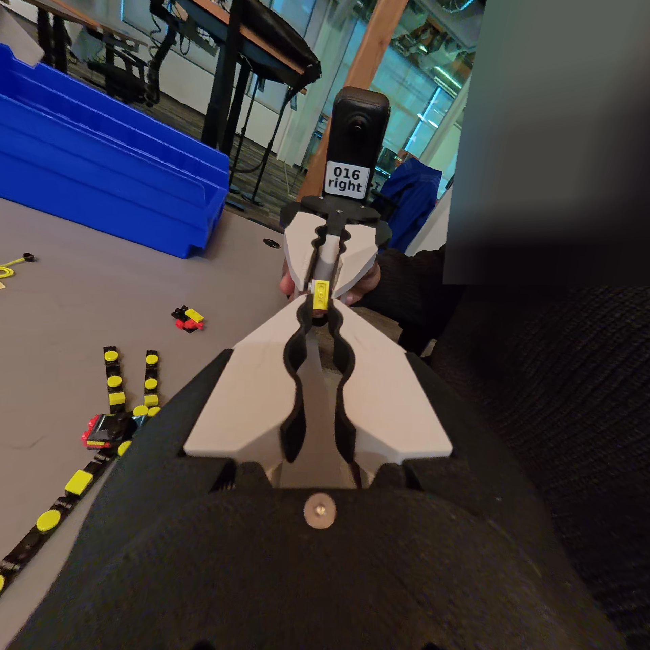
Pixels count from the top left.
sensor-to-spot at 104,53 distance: 318.4 cm
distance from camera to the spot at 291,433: 6.9 cm
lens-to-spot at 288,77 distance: 133.9 cm
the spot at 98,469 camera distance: 15.0 cm
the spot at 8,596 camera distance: 11.3 cm
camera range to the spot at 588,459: 16.0 cm
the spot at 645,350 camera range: 14.6 cm
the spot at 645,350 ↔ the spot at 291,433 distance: 19.6 cm
